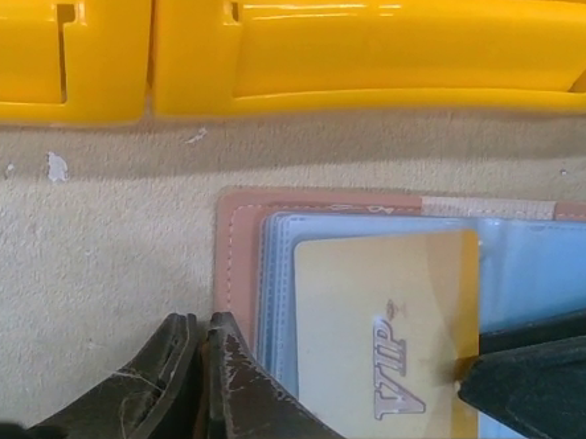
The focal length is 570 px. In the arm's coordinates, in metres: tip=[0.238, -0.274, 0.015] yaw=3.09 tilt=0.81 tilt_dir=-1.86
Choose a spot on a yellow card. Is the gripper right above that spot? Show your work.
Yellow card: pixel (385, 288)
Going straight down, the gripper lands at: (197, 322)
Error right in the image ≈ 0.053 m
Error up in the image ≈ 0.009 m
Image right, in the arm's axes = (cos(yaw), sin(yaw)) = (cos(3.09), sin(3.09)) = (-0.999, 0.052)
Image up, in the arm's axes = (-sin(yaw), cos(yaw)) = (-0.052, -0.999)
Move = error right × image right + error up × image up = 0.053 × (-0.999, 0.052) + 0.009 × (-0.052, -0.999) = (-0.053, -0.006) m
Target = tip + move = (0.238, -0.274) + (-0.053, -0.006) = (0.185, -0.280) m
Length of the move = √((-0.053)² + (-0.006)²) = 0.053 m
Lined up (within 0.02 m)? 0.053 ≥ 0.02, so no
